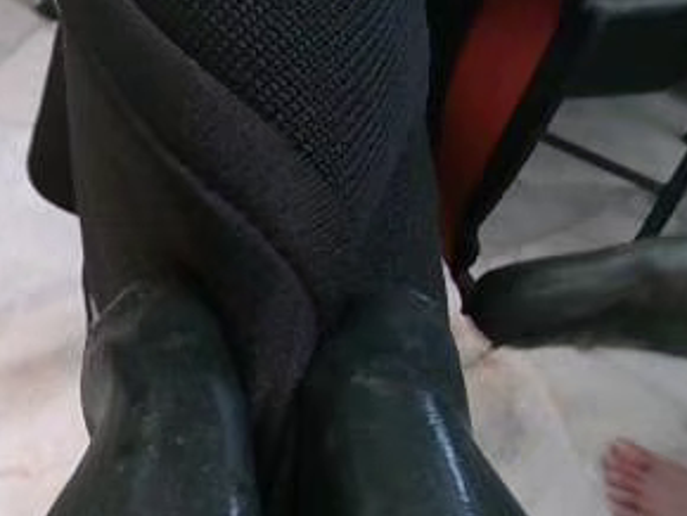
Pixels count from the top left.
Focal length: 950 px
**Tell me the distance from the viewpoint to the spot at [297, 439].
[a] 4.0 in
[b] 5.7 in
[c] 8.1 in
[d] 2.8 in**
[d]

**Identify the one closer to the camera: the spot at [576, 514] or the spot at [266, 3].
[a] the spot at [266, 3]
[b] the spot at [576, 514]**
[a]

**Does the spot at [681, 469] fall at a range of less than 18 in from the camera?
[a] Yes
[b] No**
[b]

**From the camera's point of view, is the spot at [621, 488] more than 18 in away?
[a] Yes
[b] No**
[a]

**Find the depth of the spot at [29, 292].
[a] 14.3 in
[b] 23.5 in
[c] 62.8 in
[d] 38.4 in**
[d]

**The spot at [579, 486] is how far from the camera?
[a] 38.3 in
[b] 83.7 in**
[a]

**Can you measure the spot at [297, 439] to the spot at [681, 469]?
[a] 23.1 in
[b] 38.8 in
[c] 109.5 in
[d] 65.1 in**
[b]

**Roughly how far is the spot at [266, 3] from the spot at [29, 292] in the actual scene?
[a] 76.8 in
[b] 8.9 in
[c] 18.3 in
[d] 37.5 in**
[d]

